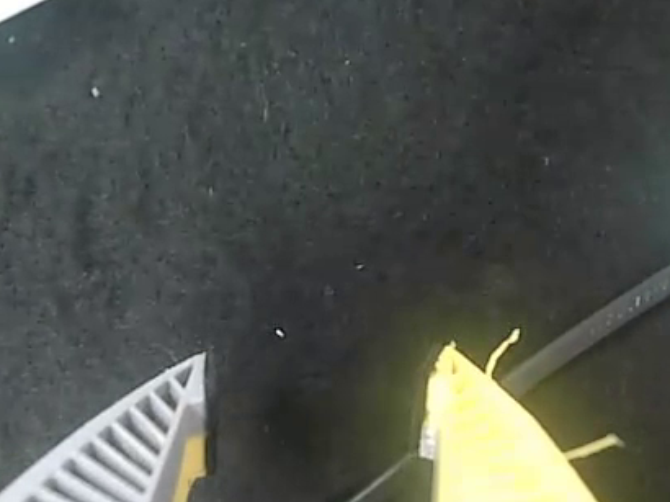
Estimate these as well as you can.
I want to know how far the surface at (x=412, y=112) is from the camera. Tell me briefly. The camera sees the surface at (x=412, y=112) at a depth of 144 mm.
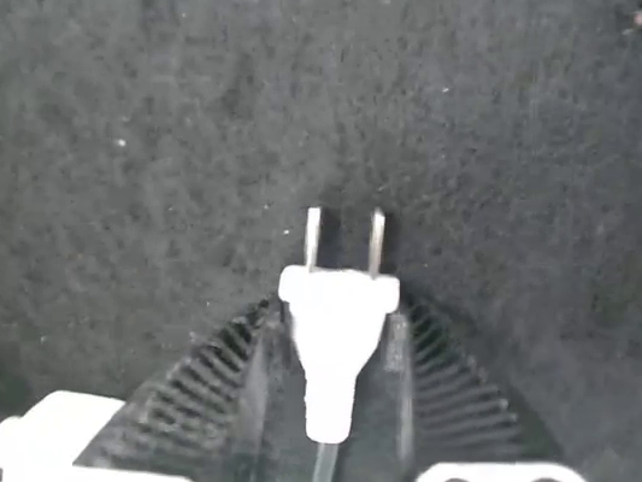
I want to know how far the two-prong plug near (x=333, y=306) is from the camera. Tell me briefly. The camera sees the two-prong plug near (x=333, y=306) at a depth of 107 mm.
